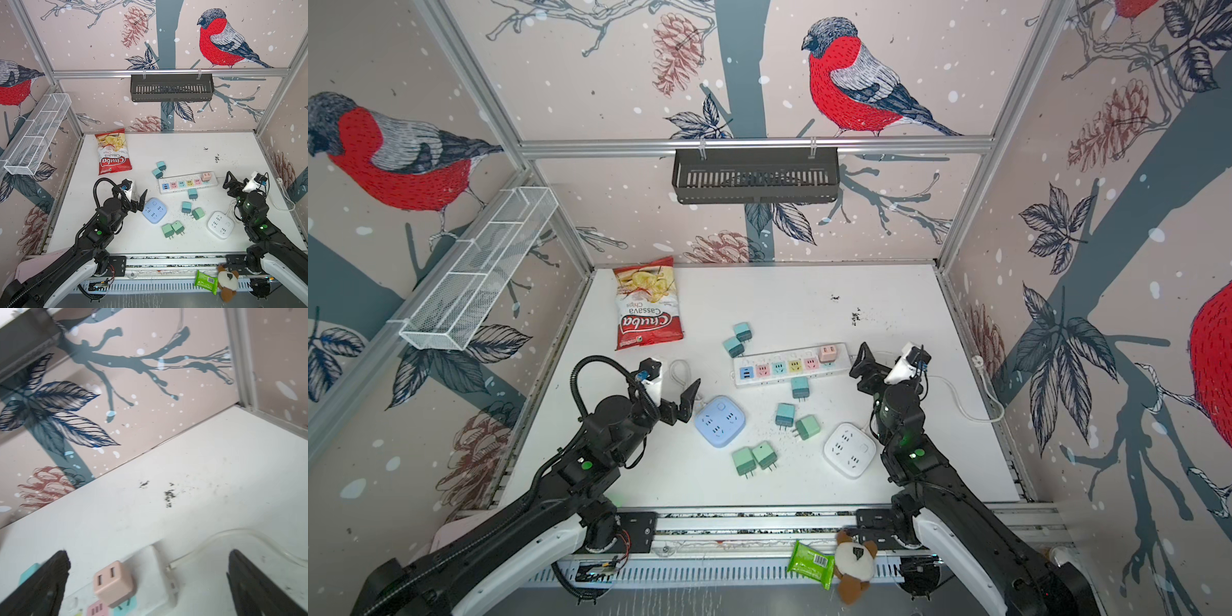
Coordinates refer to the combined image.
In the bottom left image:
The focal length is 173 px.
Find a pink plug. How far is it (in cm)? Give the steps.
Pixel: (113, 582)
Endpoints: (103, 568), (123, 601)
Apparent size = sqrt((123 - 103)**2 + (601 - 568)**2) = 39 px
Actual size ~ 4.9 cm
Depth = focal length * actual size / apparent size = 173 * 4.9 / 39 = 21.7 cm
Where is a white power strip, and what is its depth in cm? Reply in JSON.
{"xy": [159, 570], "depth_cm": 24.0}
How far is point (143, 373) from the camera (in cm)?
50.5
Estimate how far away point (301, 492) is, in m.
0.26
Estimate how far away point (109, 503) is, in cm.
45.5
